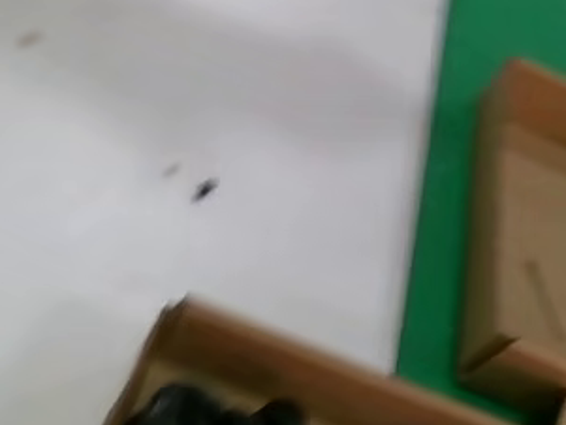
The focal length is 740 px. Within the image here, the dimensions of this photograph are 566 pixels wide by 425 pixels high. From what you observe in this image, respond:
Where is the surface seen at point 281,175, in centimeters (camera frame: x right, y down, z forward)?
(-0.1, -2.2, 44.5)

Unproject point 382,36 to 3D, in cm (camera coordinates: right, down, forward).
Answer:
(7.7, -13.6, 56.1)

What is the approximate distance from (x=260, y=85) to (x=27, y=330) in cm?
22.1

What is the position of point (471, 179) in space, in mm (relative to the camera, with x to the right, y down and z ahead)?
(130, -23, 504)

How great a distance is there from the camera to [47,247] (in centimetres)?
36.6

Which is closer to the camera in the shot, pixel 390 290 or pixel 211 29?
pixel 390 290

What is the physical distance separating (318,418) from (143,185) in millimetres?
155

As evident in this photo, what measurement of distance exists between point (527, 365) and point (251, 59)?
261mm

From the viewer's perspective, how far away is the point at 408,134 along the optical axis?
509mm

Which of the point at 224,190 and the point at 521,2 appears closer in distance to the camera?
the point at 224,190

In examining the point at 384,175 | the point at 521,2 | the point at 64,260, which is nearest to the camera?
the point at 64,260

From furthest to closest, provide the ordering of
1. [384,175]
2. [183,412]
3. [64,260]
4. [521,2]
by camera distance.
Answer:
1. [521,2]
2. [384,175]
3. [64,260]
4. [183,412]

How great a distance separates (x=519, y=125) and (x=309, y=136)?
187mm

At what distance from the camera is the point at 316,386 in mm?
335

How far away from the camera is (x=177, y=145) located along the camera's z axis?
0.430 m

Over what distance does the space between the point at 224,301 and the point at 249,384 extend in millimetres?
54

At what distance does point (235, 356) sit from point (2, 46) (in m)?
0.233

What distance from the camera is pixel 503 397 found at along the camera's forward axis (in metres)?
0.399

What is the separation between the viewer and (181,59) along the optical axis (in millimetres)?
471

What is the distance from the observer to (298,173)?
1.480 ft

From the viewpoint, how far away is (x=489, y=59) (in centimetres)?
59.6

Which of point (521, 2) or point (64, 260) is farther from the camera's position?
point (521, 2)

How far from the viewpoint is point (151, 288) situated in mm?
374
